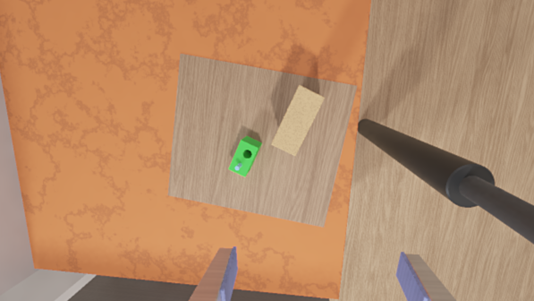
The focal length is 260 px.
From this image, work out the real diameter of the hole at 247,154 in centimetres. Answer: 1.8
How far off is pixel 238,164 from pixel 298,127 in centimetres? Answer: 15.9
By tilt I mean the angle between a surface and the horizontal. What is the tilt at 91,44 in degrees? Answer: 0
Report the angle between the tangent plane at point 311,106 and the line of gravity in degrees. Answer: 90
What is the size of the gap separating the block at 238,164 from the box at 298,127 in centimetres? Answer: 4.3
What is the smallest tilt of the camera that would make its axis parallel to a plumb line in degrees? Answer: 15
